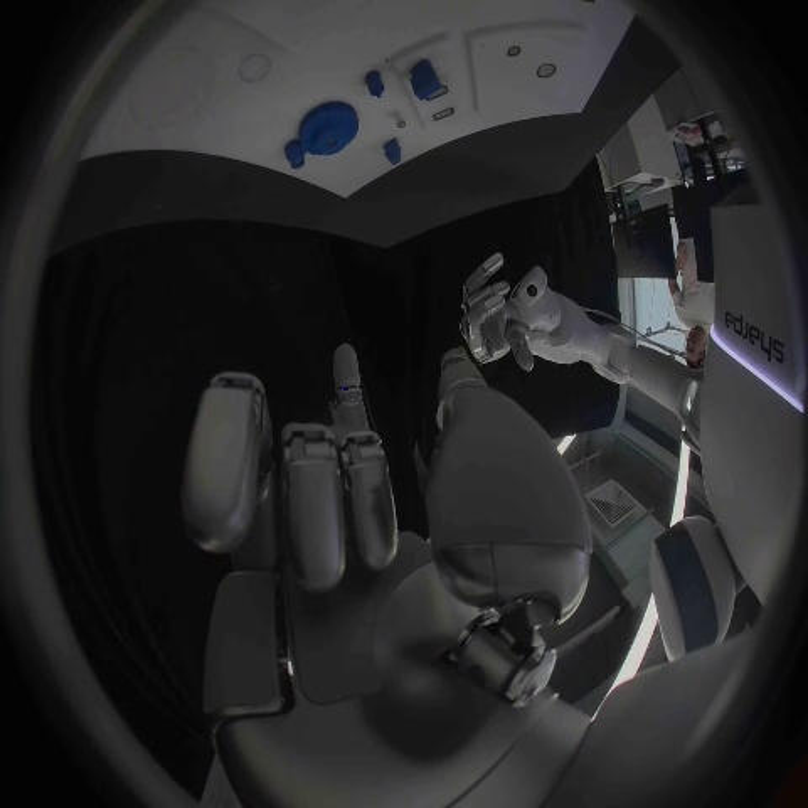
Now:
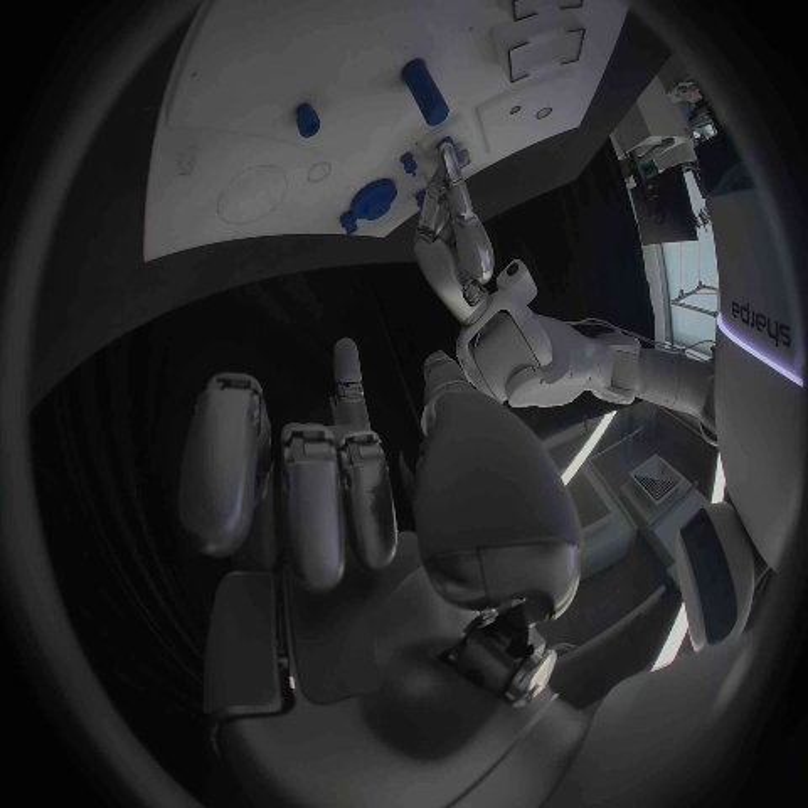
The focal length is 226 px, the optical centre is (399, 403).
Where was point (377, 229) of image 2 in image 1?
[335, 180]
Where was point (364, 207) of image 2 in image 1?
[314, 134]
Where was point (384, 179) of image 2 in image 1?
[343, 103]
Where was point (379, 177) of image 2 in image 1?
[336, 98]
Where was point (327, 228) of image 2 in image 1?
[268, 159]
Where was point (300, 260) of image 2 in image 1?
[239, 202]
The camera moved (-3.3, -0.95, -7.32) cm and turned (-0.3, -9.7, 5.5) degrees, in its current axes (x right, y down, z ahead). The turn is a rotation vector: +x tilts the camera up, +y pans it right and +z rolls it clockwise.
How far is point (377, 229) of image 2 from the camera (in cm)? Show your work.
Same point in image 1: (335, 180)
Lens distortion: too large to triangulate
Depth by eye ≈ 35.4 cm
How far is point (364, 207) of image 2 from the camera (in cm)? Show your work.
Same point in image 1: (314, 134)
Lens distortion: too large to triangulate
Depth by eye ≈ 23.4 cm
